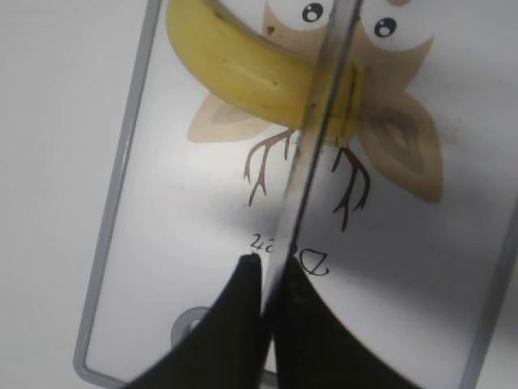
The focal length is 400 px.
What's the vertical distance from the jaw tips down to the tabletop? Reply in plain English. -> The drop is 10.0 centimetres.
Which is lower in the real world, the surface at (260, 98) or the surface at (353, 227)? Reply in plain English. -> The surface at (353, 227) is lower.
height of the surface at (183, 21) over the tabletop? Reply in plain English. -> It's 3.2 centimetres up.
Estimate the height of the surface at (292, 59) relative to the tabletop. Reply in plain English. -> Its height is 3.3 centimetres.
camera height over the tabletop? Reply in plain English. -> It's 21.4 centimetres up.
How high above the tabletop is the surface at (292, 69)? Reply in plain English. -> It's 3.4 centimetres up.
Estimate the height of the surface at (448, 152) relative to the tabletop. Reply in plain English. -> It's 0.0 centimetres up.
